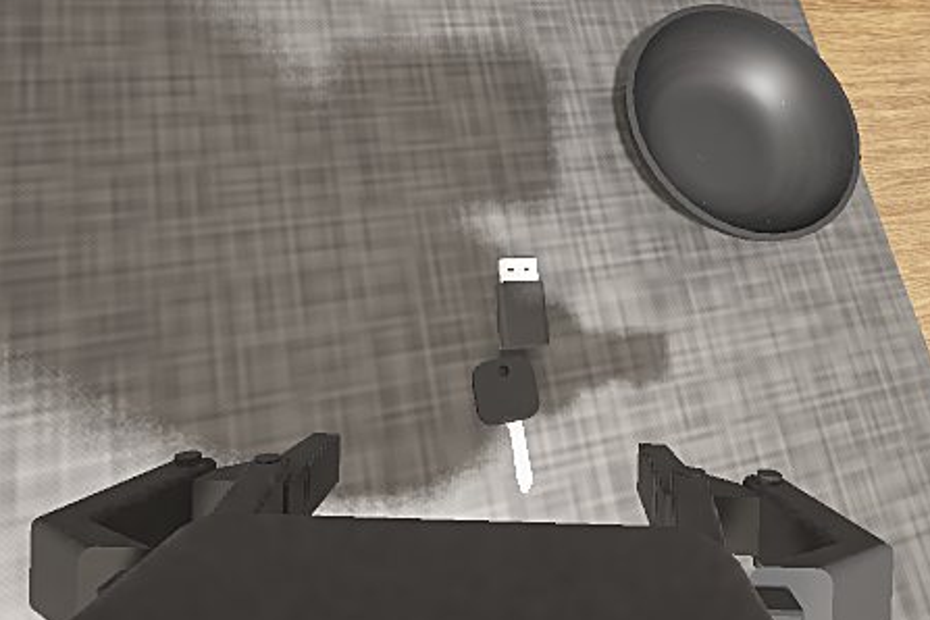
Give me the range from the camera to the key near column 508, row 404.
The key near column 508, row 404 sits 9.2 inches from the camera.
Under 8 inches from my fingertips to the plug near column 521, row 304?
Yes
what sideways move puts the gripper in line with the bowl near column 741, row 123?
With respect to the gripper tips, the lateral displacement of the bowl near column 741, row 123 is 4.1 inches to the right.
